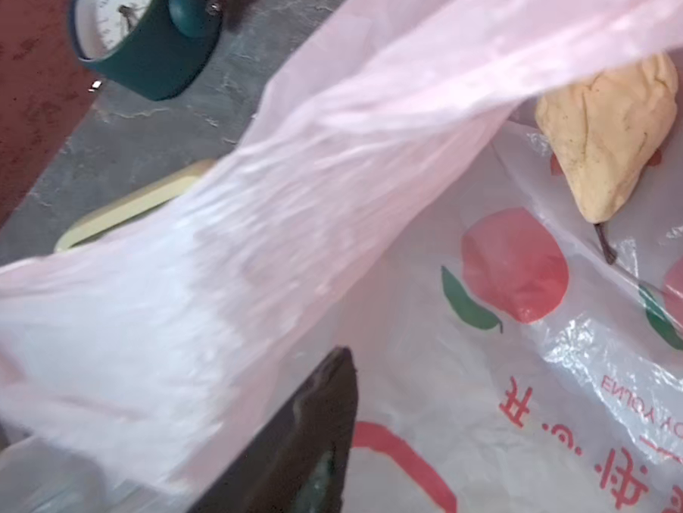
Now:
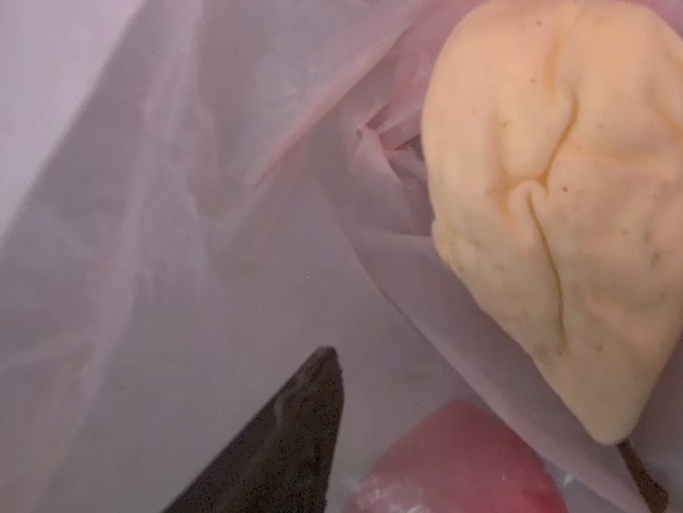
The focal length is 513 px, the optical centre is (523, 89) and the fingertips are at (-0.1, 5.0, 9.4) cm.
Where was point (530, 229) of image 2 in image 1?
[581, 104]
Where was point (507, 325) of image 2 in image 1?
[553, 148]
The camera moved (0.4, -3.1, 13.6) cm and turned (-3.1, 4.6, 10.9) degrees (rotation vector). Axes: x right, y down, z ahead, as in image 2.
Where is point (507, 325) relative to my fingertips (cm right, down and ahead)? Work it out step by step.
Same point in image 1: (553, 148)
Lens distortion: small
Corrected for the turn = (553, 148) rotated by (3.1, -4.6, -10.9) degrees = (520, 117)
Disparity in y = 117 - 325 = -208 px
Pixels from centre = 117 - 89 = 28 px
Depth = (focal length × move down - pixels from centre × move ahead) / disparity = (513 × (-3.1) - 28 × 13.6) / (-208) = (-1590.3 - 380.8) / (-208) = -1971.1 / (-208) = 9.5 cm
Right of the camera ≈ -0.3 cm
Down from the camera ≈ 4.1 cm
Offset = (right, down, depth) - fingertips = (-0.3, 4.1, 9.5) - (-0.1, 5.0, 9.4) = (-0.2, -0.9, 0.1) cm
Is that point where the fingertips would close? yes
